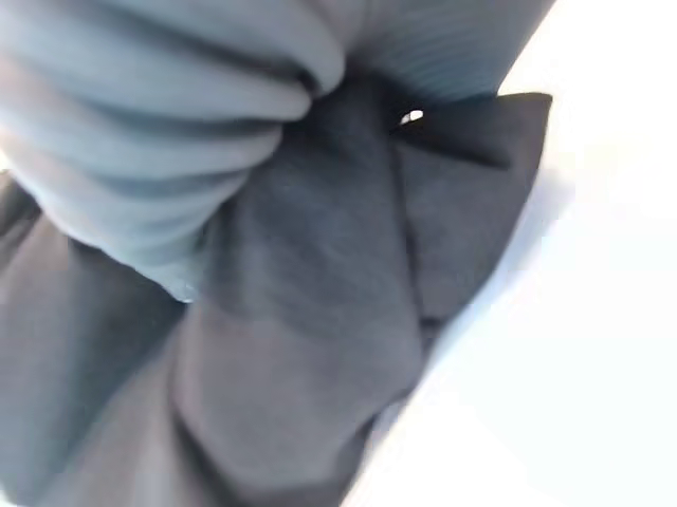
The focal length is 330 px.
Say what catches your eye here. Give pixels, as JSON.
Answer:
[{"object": "black cloth", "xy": [317, 318]}]

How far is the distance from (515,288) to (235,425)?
0.326 ft

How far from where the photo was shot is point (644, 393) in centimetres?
9.4

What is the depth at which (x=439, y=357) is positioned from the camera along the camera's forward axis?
0.119 m

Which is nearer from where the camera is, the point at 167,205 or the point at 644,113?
the point at 167,205

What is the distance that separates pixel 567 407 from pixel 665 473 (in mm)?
26

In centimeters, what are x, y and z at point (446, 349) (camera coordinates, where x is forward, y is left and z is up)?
(11.8, -4.4, -2.8)

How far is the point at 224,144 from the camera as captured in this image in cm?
6.2

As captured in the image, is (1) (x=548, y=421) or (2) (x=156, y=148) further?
(1) (x=548, y=421)

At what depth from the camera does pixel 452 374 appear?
0.379 feet

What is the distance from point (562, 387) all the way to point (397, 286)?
6.7 cm

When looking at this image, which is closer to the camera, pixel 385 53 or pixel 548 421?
pixel 385 53

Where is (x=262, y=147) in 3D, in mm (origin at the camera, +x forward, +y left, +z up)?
(67, 12, 25)

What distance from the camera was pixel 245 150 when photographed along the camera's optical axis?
0.214 ft

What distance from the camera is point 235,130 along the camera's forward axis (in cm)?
6.3

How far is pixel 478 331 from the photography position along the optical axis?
0.116 meters

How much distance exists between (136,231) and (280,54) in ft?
0.150

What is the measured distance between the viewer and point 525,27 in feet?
0.259
